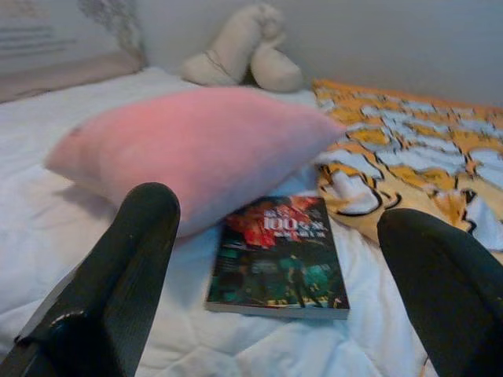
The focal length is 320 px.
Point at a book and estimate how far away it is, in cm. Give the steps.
Location: (277, 267)
Edge pixels: (216, 253), (337, 258)
Apparent size = √((337 − 216)² + (258 − 253)²) = 121 px
Real size ≈ 13.8 cm
Distance from the camera = focal length × real size ÷ apparent size = 320 × 13.8 ÷ 121 = 36.5 cm
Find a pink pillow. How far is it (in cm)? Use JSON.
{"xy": [221, 145], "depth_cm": 36.7}
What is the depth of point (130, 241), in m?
0.070
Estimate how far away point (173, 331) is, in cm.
30.6
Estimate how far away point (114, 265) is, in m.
0.063
